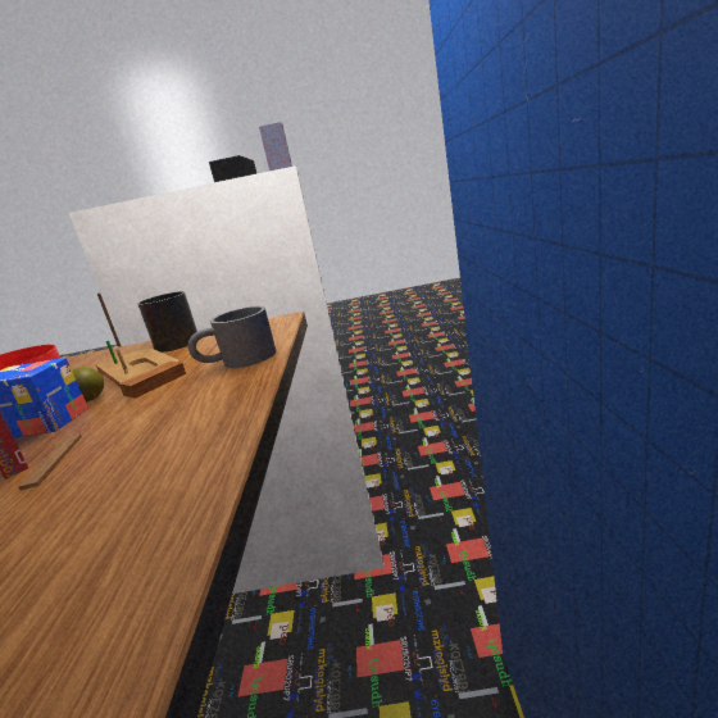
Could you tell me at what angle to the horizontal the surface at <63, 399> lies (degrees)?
90
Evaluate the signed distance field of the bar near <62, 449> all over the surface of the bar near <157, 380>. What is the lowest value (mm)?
86
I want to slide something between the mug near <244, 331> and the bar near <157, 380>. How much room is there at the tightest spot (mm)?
27
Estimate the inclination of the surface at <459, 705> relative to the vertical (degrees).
90
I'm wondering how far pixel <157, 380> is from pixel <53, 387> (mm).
106
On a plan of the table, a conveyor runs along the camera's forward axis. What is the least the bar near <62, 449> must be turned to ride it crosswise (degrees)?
81
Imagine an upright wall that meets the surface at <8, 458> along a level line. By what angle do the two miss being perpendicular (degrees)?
90
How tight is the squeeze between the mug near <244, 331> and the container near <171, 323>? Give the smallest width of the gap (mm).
141
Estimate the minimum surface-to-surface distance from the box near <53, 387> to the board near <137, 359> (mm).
50
